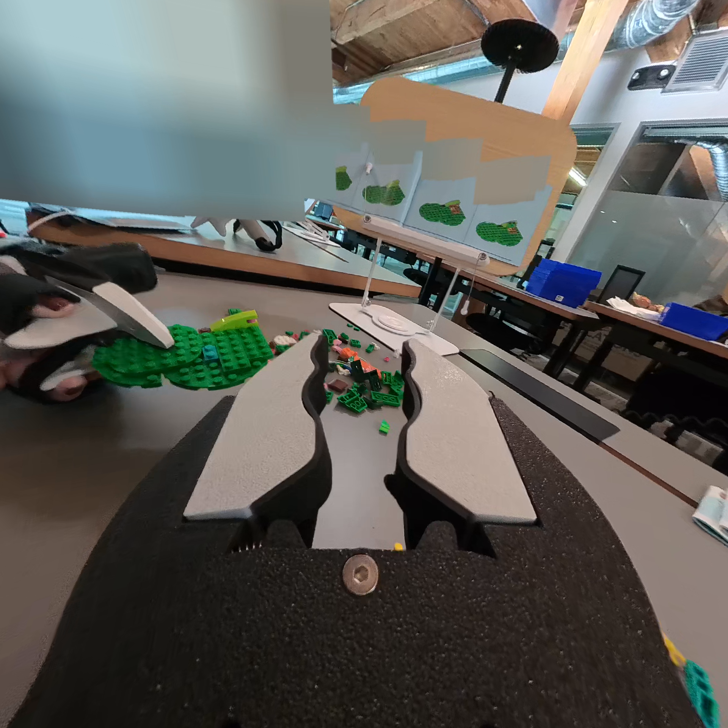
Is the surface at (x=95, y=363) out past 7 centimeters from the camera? Yes.
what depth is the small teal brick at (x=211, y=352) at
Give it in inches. Roughly 7.4 inches.
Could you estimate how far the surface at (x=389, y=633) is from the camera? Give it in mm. Roughly 43 millimeters.
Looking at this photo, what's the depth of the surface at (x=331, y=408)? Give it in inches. Roughly 11.6 inches.
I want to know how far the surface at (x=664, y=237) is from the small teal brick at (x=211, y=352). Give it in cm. Roughly 414.8 centimeters.
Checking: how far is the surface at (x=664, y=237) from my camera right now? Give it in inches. Roughly 113.3 inches.
